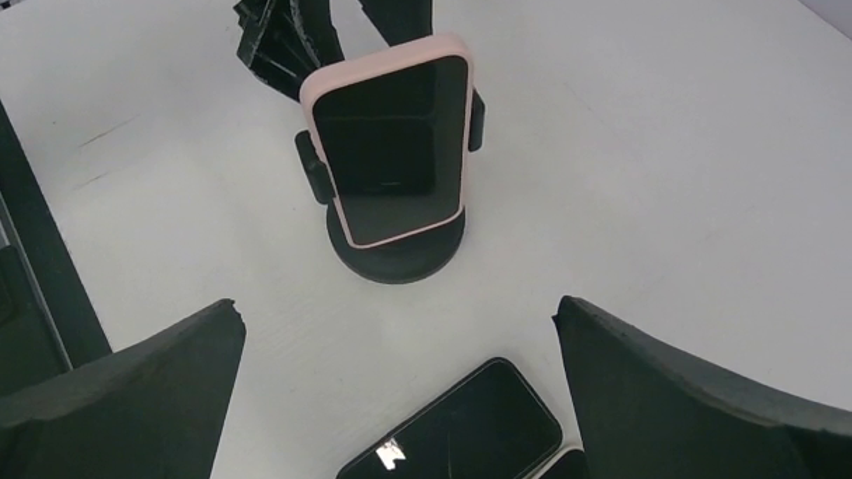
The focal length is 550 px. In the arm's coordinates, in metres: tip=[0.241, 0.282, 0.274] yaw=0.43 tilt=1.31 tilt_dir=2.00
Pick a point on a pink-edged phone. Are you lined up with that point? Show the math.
Pink-edged phone: pixel (386, 112)
Going straight down, the gripper lands at: (413, 422)
Offset right in the picture ≈ -0.008 m
Offset up in the picture ≈ 0.108 m
Picture right, in the arm's axes = (cos(yaw), sin(yaw)) = (cos(0.43), sin(0.43)) = (0.909, 0.417)
Picture up, in the arm's axes = (-sin(yaw), cos(yaw)) = (-0.417, 0.909)
Move = offset right × picture right + offset up × picture up = -0.008 × (0.909, 0.417) + 0.108 × (-0.417, 0.909) = (-0.052, 0.095) m
Goal = tip + move = (0.241, 0.282) + (-0.052, 0.095) = (0.189, 0.377) m
Distance to move = √((-0.052)² + 0.095²) = 0.108 m
Lined up (within 0.02 m)? 0.108 ≥ 0.02, so no
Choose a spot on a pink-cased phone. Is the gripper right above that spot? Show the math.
Pink-cased phone: pixel (349, 72)
Going straight down, the gripper lands at: (413, 422)
Offset right in the picture ≈ -0.022 m
Offset up in the picture ≈ 0.110 m
Picture right, in the arm's axes = (cos(yaw), sin(yaw)) = (cos(0.43), sin(0.43)) = (0.909, 0.417)
Picture up, in the arm's axes = (-sin(yaw), cos(yaw)) = (-0.417, 0.909)
Move = offset right × picture right + offset up × picture up = -0.022 × (0.909, 0.417) + 0.110 × (-0.417, 0.909) = (-0.066, 0.091) m
Goal = tip + move = (0.241, 0.282) + (-0.066, 0.091) = (0.175, 0.373) m
Distance to move = √((-0.066)² + 0.091²) = 0.112 m
Lined up (within 0.02 m)? 0.112 ≥ 0.02, so no
